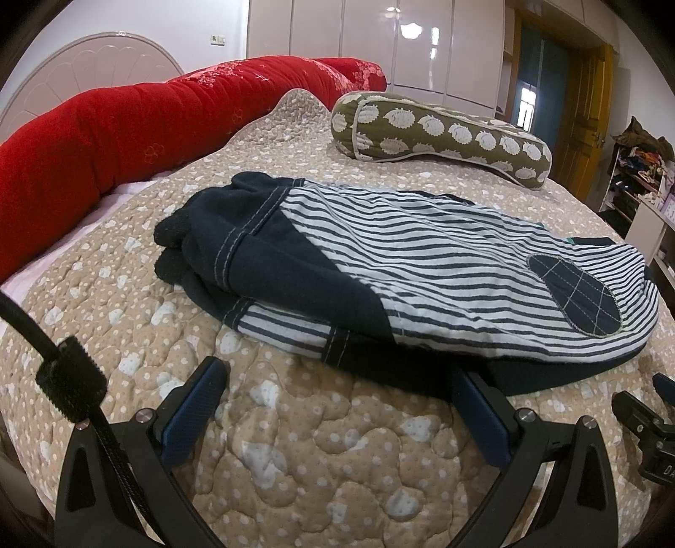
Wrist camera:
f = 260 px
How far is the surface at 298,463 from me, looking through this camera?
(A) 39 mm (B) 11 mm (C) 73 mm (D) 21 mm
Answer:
C
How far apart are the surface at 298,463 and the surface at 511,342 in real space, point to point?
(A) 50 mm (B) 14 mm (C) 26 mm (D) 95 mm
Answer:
D
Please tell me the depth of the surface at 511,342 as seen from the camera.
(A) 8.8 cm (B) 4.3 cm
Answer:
A
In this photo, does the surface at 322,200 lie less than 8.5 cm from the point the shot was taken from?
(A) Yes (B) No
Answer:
B
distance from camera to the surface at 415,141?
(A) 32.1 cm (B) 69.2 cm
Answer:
A
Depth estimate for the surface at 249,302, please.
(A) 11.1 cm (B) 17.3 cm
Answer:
A
